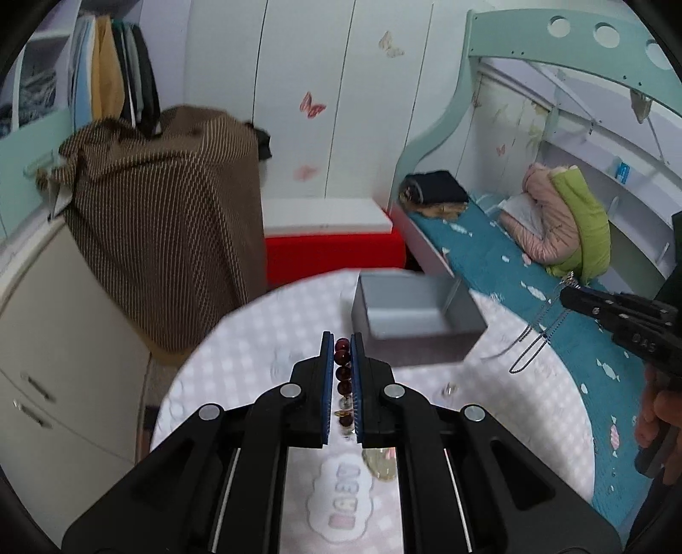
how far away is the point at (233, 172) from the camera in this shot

62.4 centimetres

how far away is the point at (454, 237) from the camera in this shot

112.3 centimetres

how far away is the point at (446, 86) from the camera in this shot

105.1 centimetres

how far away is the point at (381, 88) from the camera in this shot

103.6 centimetres

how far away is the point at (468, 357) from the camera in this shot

30.7 centimetres

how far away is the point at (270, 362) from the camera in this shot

27.8 centimetres

